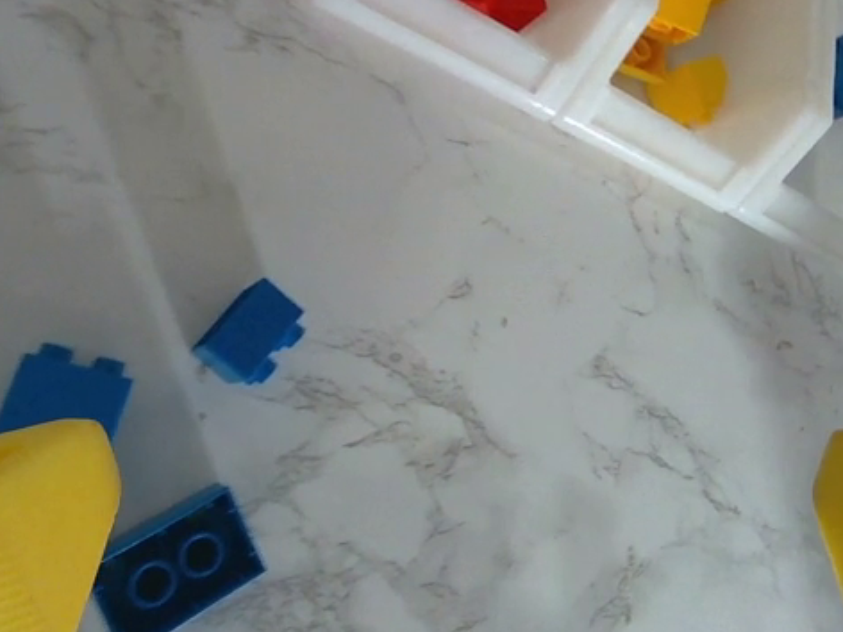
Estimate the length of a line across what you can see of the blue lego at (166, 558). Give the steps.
Physical span ~ 3.3 cm
Edge pixels: (146, 524), (198, 613)
Apparent span = sqrt((198 - 146)**2 + (613 - 524)**2) = 103 px
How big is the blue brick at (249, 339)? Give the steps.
Physical span ~ 3.4 cm
Edge pixels: (220, 375), (285, 296)
Apparent span = sqrt((285 - 220)**2 + (375 - 296)**2) = 102 px
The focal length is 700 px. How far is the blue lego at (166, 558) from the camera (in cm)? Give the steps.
Depth = focal length * physical span / apparent span = 700 * 3.3 / 103 = 22.4 cm
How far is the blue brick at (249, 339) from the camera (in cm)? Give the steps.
Depth = focal length * physical span / apparent span = 700 * 3.4 / 102 = 23.3 cm
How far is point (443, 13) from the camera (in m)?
0.292
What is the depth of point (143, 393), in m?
0.246
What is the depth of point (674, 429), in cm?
36.4
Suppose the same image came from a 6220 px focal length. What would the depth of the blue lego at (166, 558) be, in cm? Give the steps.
Depth = focal length * physical span / apparent span = 6220 * 3.3 / 103 = 199.3 cm
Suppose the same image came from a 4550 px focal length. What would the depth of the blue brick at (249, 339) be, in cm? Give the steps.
Depth = focal length * physical span / apparent span = 4550 * 3.4 / 102 = 151.7 cm
